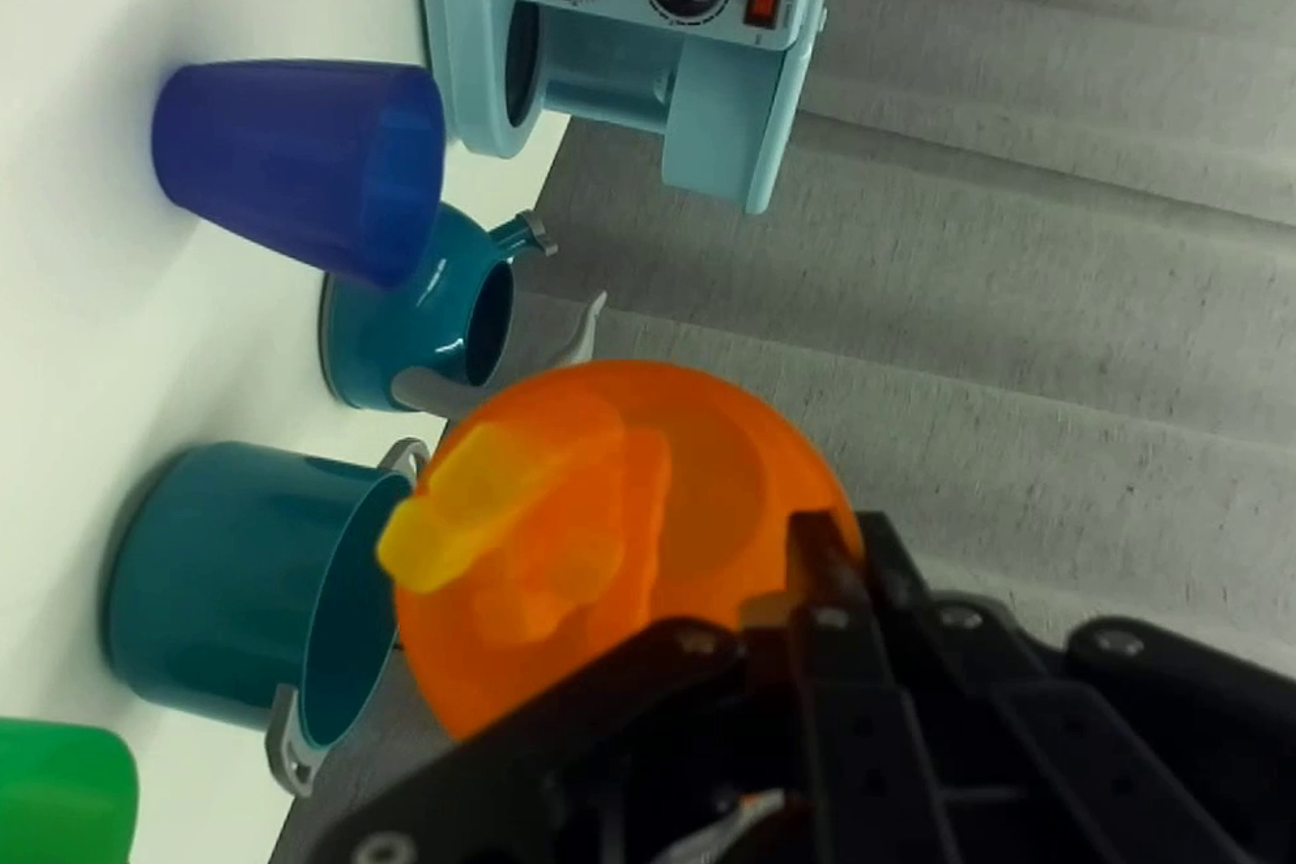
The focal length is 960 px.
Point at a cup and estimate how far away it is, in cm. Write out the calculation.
Position in the image: (299, 144)
Edges: (151, 151), (440, 180)
Span in the image = √((440 - 151)² + (180 - 151)²) = 290 px
True span ≈ 10.1 cm
Depth = focal length × true span / span in the image = 960 × 10.1 / 290 = 33.4 cm
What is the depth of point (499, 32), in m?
0.53
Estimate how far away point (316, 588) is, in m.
0.34
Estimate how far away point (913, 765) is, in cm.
9.2
